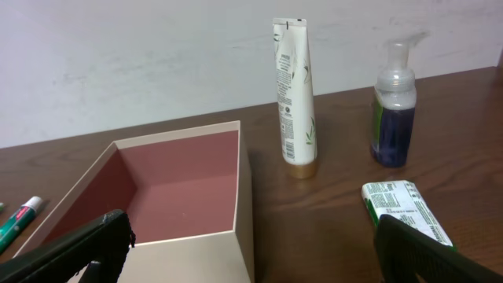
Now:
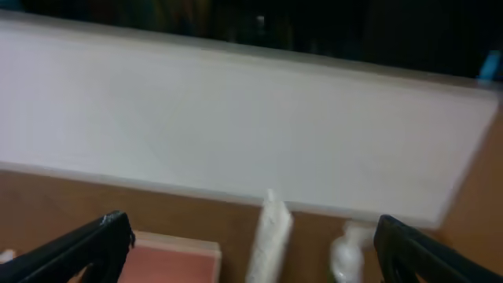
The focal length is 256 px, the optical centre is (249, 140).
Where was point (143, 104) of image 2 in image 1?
[119, 25]
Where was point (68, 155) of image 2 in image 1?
[71, 114]
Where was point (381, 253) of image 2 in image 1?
on the gripper
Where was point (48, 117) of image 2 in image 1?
[35, 78]
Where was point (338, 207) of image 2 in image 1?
[371, 82]
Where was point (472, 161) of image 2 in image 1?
out of view
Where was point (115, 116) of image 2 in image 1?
[97, 52]
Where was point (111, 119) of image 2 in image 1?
[95, 57]
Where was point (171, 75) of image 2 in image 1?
out of view
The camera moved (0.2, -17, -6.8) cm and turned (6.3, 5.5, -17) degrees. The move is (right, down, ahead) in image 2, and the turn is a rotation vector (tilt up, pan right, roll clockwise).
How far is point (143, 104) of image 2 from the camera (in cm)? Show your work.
Match in image 1: (119, 25)
Lens distortion: small
Without the rotation = (119, 25) rotated by (-6.3, -5.5, 17) degrees = (130, 17)
Parallax in y = 17 - 104 = -87 px
Pixels from centre = 17 - 140 = -123 px
Depth = (focal length · move down - pixels from centre · move ahead) / parallax = (256 · (-17) - (-123) · (-6.8)) / (-87) = (-4352 - 836.4) / (-87) = -5188.4 / (-87) = 59.6 cm
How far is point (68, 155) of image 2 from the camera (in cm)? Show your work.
Match in image 1: (71, 114)
Lens distortion: small
Without the rotation = (71, 114) rotated by (-6.3, -5.5, 17) degrees = (48, 84)
Parallax in y = 84 - 155 = -71 px
Pixels from centre = 84 - 140 = -56 px
Depth = (focal length · move down - pixels from centre · move ahead) / parallax = (256 · (-17) - (-56) · (-6.8)) / (-71) = (-4352 - 380.8) / (-71) = -4732.8 / (-71) = 66.7 cm
